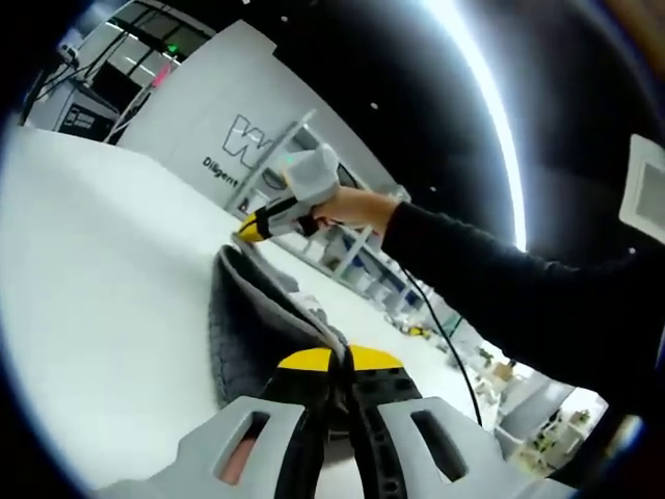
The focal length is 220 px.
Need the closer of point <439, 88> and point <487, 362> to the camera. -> point <439, 88>
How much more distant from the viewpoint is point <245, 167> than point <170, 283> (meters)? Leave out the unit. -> 2.22
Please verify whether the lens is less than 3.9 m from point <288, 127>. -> Yes
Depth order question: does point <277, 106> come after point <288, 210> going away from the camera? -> Yes
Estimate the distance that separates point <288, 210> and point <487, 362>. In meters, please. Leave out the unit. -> 4.21
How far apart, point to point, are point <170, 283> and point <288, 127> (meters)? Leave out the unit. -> 2.86
